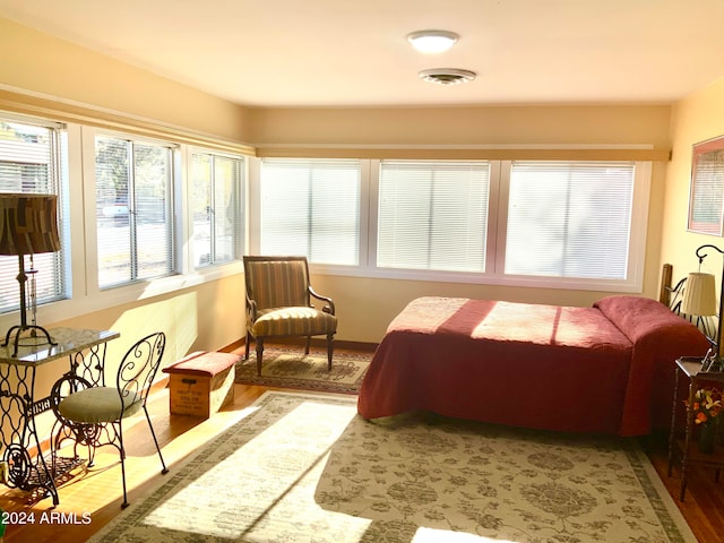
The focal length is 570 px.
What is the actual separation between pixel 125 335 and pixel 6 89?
1.80m

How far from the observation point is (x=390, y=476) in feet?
10.2

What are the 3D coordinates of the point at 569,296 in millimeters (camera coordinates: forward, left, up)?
(5375, -1949, -239)

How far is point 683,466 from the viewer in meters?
2.95

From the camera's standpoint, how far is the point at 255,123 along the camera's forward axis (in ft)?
19.5

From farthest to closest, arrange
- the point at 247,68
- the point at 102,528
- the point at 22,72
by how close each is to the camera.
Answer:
the point at 247,68, the point at 22,72, the point at 102,528

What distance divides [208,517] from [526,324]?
249cm

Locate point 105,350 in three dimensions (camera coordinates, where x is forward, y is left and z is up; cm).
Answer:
(366, 164, -50)

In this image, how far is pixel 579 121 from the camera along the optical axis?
5.17 meters

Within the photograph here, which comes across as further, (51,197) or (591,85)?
(591,85)

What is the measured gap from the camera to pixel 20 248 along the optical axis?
9.03 feet

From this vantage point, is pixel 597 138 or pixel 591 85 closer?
pixel 591 85

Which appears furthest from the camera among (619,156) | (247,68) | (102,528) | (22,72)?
(619,156)

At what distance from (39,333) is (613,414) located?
11.1 ft

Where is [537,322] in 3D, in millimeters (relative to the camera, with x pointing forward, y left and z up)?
(4145, -1273, -373)

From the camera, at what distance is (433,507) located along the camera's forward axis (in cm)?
281

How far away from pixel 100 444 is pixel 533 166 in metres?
4.22

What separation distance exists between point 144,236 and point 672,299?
4.21 metres

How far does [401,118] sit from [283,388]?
2.81m

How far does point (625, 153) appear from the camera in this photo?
5.07 meters

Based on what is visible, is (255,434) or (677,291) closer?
(255,434)

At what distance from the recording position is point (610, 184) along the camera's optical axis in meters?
5.23

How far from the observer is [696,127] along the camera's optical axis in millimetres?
4395
